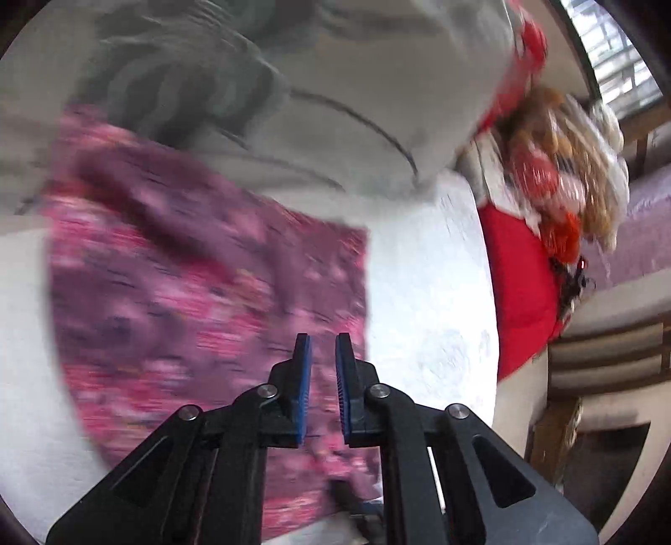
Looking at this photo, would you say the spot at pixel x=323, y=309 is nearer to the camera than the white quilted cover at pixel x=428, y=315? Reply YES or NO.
YES

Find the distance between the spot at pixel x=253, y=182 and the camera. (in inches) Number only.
9

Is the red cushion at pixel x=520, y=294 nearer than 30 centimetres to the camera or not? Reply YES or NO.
NO

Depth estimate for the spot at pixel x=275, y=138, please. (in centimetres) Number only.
20

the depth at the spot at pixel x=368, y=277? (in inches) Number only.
12

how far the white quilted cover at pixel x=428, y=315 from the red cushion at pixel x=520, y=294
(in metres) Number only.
0.34

